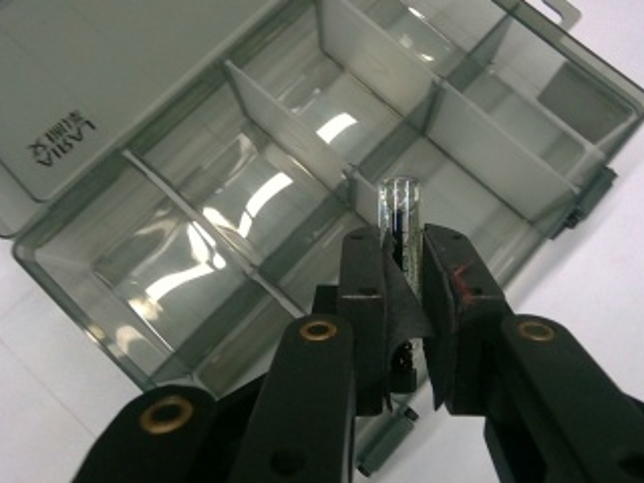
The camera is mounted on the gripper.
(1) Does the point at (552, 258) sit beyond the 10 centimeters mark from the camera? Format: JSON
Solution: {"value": true}
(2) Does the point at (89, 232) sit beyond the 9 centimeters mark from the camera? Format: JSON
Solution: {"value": true}
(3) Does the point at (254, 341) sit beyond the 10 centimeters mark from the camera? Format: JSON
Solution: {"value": true}
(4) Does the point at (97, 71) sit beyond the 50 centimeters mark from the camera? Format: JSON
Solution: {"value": false}
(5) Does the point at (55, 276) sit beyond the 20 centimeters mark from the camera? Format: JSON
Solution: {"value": false}
